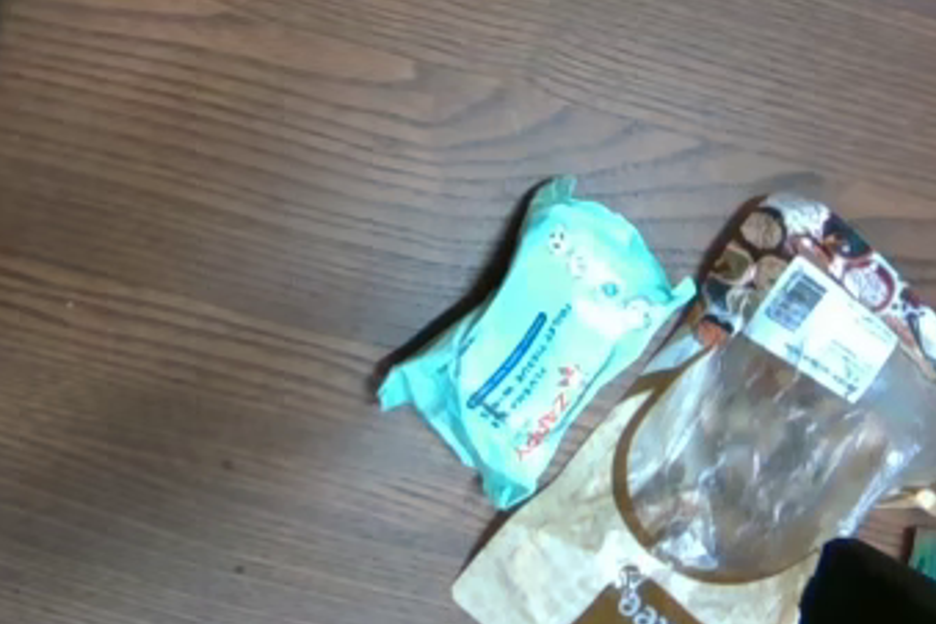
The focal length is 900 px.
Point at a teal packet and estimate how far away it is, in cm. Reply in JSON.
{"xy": [503, 376], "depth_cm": 35.3}
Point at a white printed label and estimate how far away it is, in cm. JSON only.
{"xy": [810, 324], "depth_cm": 35.4}
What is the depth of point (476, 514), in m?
0.383
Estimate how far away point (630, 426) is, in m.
0.384
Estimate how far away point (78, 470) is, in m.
0.374
